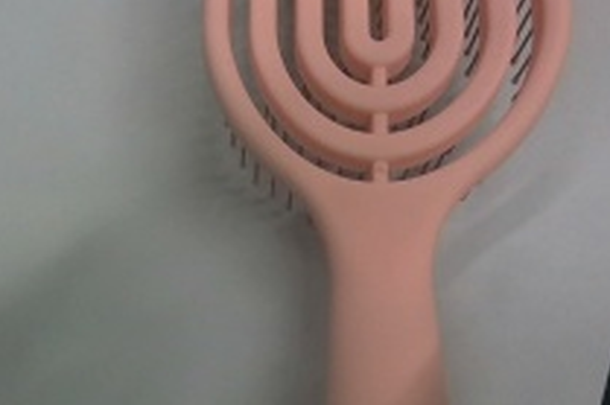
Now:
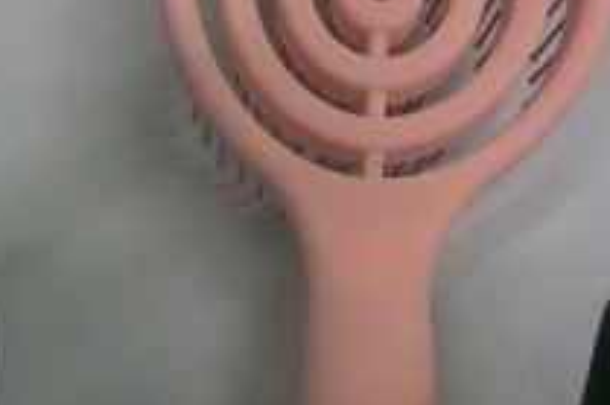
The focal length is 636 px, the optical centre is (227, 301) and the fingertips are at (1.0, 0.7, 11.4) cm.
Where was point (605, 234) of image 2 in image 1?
[596, 230]
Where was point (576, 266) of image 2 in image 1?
[570, 259]
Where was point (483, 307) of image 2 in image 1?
[486, 296]
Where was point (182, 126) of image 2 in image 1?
[223, 150]
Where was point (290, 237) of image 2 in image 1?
[317, 241]
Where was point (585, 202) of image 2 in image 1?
[575, 202]
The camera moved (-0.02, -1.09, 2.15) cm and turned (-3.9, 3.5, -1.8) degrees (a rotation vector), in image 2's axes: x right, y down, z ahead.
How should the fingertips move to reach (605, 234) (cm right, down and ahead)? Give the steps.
In image 1: (596, 230)
Lens distortion: small
Without the rotation = (596, 230) rotated by (3.9, -3.5, 1.8) degrees = (551, 200)
Disparity in x = 551 - 605 = -54 px
Pixels from centre = 551 - 227 = 324 px
Depth = (focal length * move right - pixels from centre * move ahead) / disparity = (636 * (-0.02) - 324 * 2.15) / (-54) = (-12.72 - 696.6) / (-54) = -709.32 / (-54) = 13.1 cm
Right of the camera = (x - centre x) * depth / focal length = (605 - 227) * 13.1 / 636 = 7.8 cm
Down from the camera = (y - centre y) * depth / focal length = (234 - 301) * 13.1 / 636 = -1.4 cm
Offset = (right, down, depth) - fingertips = (7.8, -1.4, 13.1) - (1.0, 0.7, 11.4) = (6.8, -2.1, 1.7) cm
Between the fingers? no
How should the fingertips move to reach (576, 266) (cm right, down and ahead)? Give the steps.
In image 1: (570, 259)
Lens distortion: small
Without the rotation = (570, 259) rotated by (3.9, -3.5, 1.8) degrees = (525, 227)
Disparity in x = 525 - 576 = -51 px
Pixels from centre = 525 - 227 = 298 px
Depth = (focal length * move right - pixels from centre * move ahead) / disparity = (636 * (-0.02) - 298 * 2.15) / (-51) = (-12.72 - 640.7) / (-51) = -653.42 / (-51) = 12.8 cm
Right of the camera = (x - centre x) * depth / focal length = (576 - 227) * 12.8 / 636 = 7.0 cm
Down from the camera = (y - centre y) * depth / focal length = (266 - 301) * 12.8 / 636 = -0.7 cm
Offset = (right, down, depth) - fingertips = (7.0, -0.7, 12.8) - (1.0, 0.7, 11.4) = (6.0, -1.4, 1.4) cm
Between the fingers? no
